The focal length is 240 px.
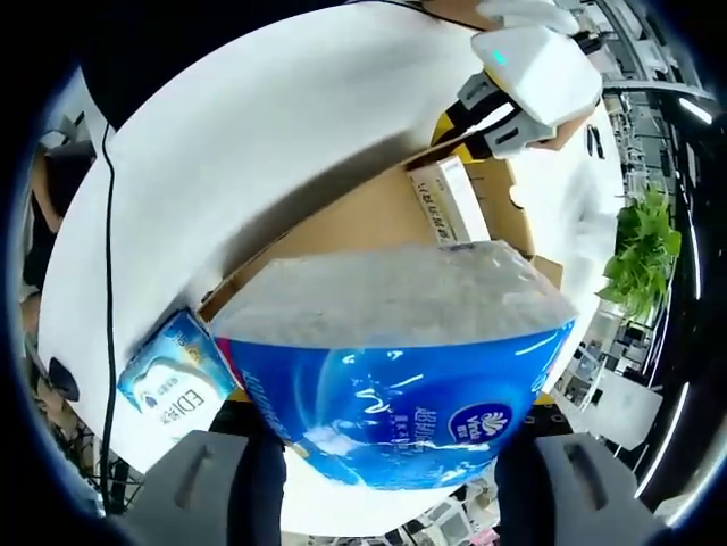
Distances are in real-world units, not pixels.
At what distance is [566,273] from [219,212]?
702 mm

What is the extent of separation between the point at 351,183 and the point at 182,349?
22.6cm

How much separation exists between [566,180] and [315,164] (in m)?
0.57

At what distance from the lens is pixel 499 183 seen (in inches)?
8.56

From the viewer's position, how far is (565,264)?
1.537ft

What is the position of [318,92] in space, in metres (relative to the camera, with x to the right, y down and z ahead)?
(-0.062, -0.193, 0.191)

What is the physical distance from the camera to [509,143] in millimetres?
156

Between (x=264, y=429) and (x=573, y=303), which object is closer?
(x=264, y=429)

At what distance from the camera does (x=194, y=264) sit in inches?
7.23

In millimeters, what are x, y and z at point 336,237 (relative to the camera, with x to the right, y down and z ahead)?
(-41, -40, 237)

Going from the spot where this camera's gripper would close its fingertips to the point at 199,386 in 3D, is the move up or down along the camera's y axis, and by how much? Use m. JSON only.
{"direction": "down", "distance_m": 0.038}

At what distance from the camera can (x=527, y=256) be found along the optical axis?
0.797ft

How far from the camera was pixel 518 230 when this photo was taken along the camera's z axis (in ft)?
0.77

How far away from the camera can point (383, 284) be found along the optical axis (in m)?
0.06

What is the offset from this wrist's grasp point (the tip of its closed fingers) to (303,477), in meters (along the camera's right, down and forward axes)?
(-0.139, 0.290, 0.164)

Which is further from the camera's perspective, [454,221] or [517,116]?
[454,221]

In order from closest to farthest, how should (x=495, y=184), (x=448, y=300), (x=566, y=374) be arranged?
(x=448, y=300), (x=495, y=184), (x=566, y=374)

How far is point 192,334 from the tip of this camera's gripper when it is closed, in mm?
177

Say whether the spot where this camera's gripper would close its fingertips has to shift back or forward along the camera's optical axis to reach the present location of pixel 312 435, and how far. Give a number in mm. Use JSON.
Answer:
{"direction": "back", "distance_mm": 67}

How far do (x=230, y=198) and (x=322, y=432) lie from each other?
0.21 metres

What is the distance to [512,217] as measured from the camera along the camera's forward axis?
23.2cm

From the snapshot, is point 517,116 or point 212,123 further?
point 212,123

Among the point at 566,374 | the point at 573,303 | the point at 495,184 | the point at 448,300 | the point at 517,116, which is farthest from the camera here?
the point at 566,374

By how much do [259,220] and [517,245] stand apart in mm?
281

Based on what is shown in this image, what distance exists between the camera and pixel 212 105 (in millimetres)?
150

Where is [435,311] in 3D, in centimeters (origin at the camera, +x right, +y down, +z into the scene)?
(1.3, 0.7, 5.1)

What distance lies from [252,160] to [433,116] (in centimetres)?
21.9
